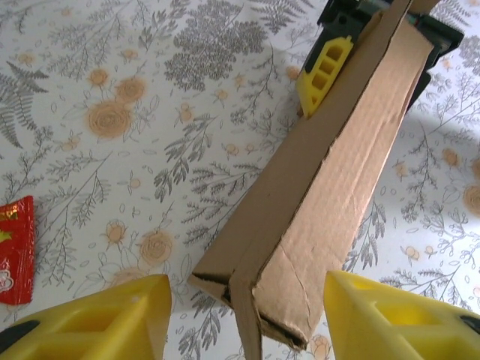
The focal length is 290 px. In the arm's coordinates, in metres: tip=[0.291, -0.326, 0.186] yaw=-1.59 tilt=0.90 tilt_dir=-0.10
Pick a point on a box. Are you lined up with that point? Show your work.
Box: at (290, 232)
Spot straight below the gripper: (243, 291)
Error right in the image: about 0.020 m
Error up in the image: about 0.023 m
Image right, in the arm's axes = (cos(yaw), sin(yaw)) = (cos(-1.59), sin(-1.59)) = (-0.019, -1.000)
Image up, in the arm's axes = (-sin(yaw), cos(yaw)) = (1.000, -0.019)
Move = error right * image right + error up * image up = 0.020 * (-0.019, -1.000) + 0.023 * (1.000, -0.019) = (0.023, -0.020) m
Goal = tip + move = (0.291, -0.326) + (0.023, -0.020) = (0.314, -0.346) m
Distance to move = sqrt(0.023^2 + (-0.020)^2) = 0.030 m
Lined up (within 0.02 m)? 0.030 >= 0.02, so no
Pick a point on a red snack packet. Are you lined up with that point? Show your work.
Red snack packet: at (17, 232)
Spot straight below the gripper: (243, 291)
Error right in the image: about -0.172 m
Error up in the image: about 0.056 m
Image right, in the arm's axes = (cos(yaw), sin(yaw)) = (cos(-1.59), sin(-1.59)) = (-0.019, -1.000)
Image up, in the arm's axes = (-sin(yaw), cos(yaw)) = (1.000, -0.019)
Move = error right * image right + error up * image up = -0.172 * (-0.019, -1.000) + 0.056 * (1.000, -0.019) = (0.059, 0.171) m
Goal = tip + move = (0.291, -0.326) + (0.059, 0.171) = (0.350, -0.155) m
Distance to move = sqrt(0.059^2 + 0.171^2) = 0.181 m
Lined up (within 0.02 m)? 0.181 >= 0.02, so no
